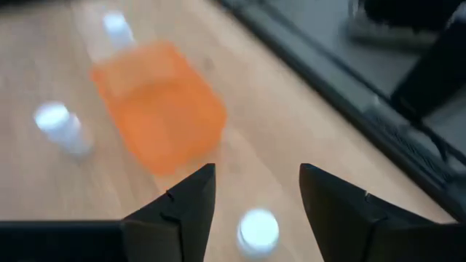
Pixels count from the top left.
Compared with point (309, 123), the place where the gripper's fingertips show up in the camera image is lower.
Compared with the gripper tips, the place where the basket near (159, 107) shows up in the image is higher.
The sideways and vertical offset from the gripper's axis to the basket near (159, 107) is 0.132 meters to the left and 0.042 meters down.
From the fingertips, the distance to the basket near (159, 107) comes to 0.307 meters.
